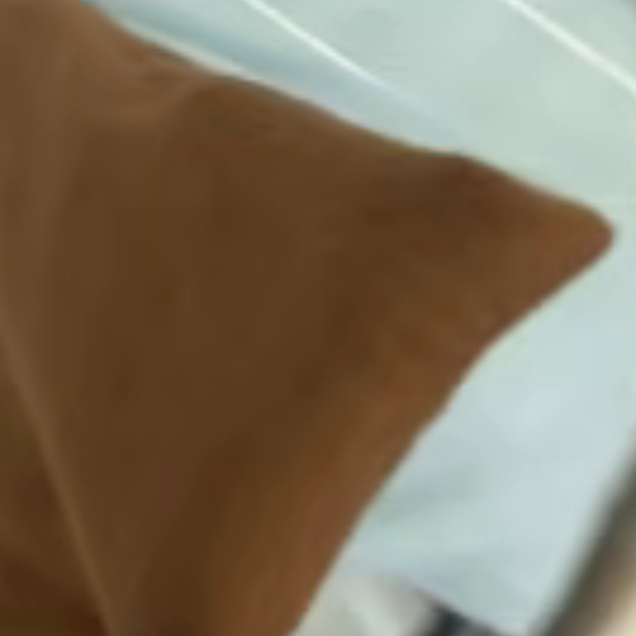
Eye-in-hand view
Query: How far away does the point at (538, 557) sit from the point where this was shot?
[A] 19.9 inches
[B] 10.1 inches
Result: A
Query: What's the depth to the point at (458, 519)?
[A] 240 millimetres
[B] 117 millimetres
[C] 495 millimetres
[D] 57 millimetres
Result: C
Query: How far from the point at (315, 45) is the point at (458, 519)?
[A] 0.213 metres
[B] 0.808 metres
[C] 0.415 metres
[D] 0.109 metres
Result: A
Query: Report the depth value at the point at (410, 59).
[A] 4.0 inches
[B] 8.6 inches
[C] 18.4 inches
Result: C
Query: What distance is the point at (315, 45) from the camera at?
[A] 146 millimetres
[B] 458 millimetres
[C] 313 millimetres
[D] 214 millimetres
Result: B
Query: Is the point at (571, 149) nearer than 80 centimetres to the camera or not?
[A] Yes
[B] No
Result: A
